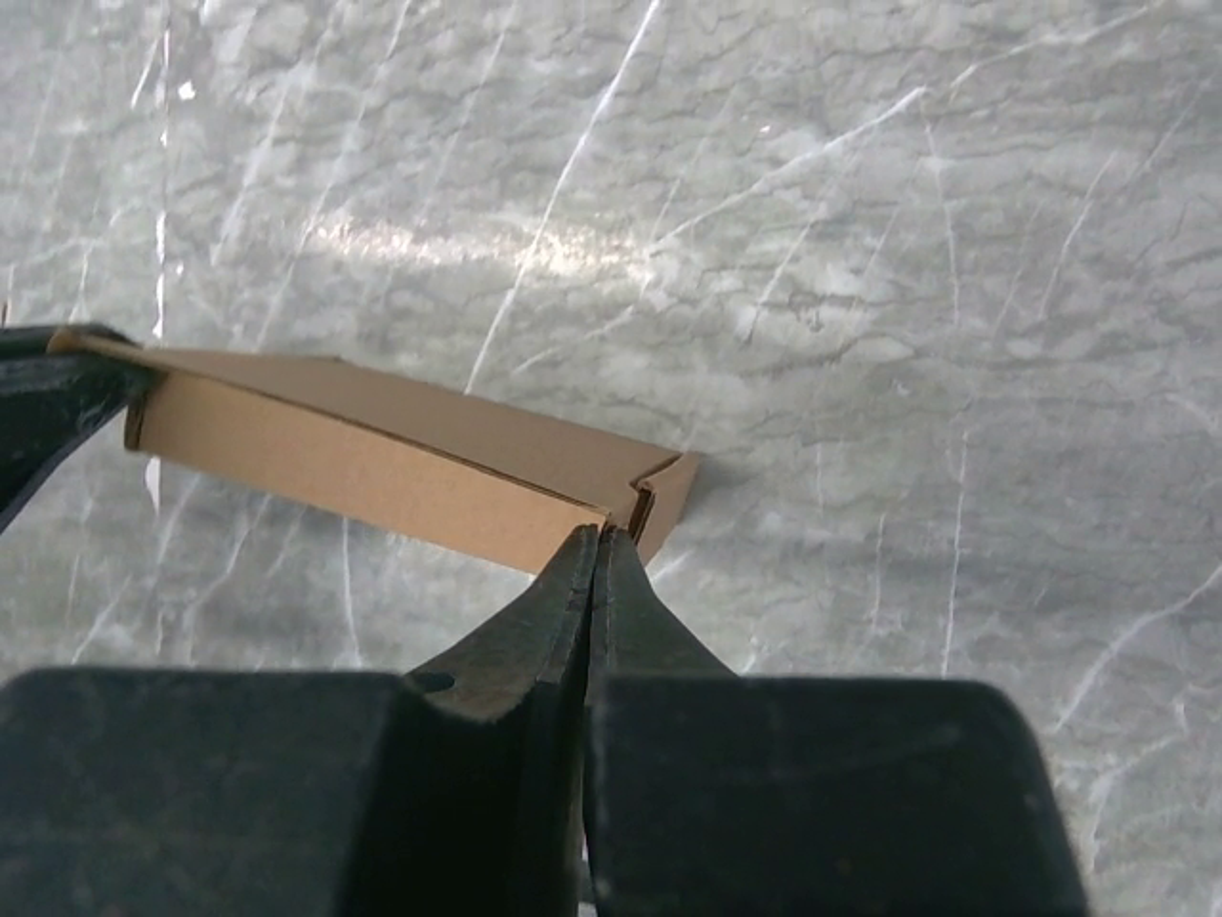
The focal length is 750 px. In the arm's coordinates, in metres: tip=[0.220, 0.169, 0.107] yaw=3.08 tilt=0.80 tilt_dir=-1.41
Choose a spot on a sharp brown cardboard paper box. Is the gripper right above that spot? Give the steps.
Sharp brown cardboard paper box: at (472, 476)
Spot straight below the gripper: (648, 507)
Offset right in the picture ≈ -0.030 m
Offset up in the picture ≈ 0.012 m
Picture right, in the arm's axes = (cos(yaw), sin(yaw)) = (cos(3.08), sin(3.08)) = (-0.998, 0.062)
Picture up, in the arm's axes = (-sin(yaw), cos(yaw)) = (-0.062, -0.998)
Move = offset right × picture right + offset up × picture up = -0.030 × (-0.998, 0.062) + 0.012 × (-0.062, -0.998) = (0.029, -0.014) m
New position = tip + move = (0.220, 0.169) + (0.029, -0.014) = (0.249, 0.155) m
Distance to move = √(0.029² + (-0.014)²) = 0.032 m
Lined up (within 0.02 m)? 0.032 ≥ 0.02, so no
